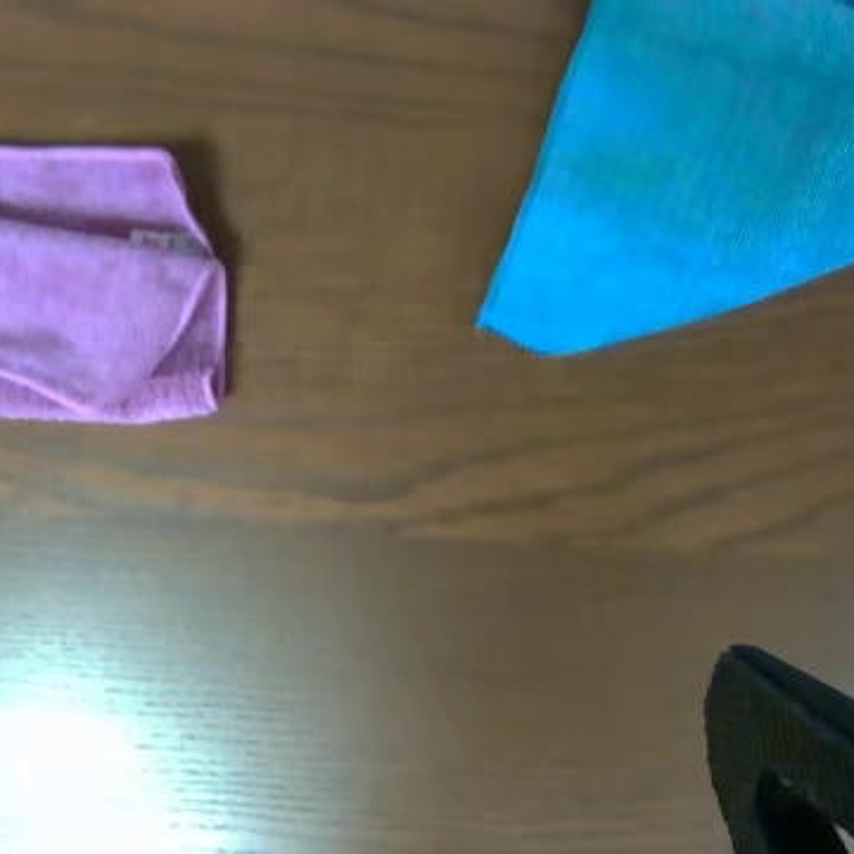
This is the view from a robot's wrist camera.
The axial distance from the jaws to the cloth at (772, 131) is 27.6 centimeters.
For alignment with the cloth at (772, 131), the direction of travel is right.
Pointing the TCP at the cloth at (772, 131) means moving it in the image up.
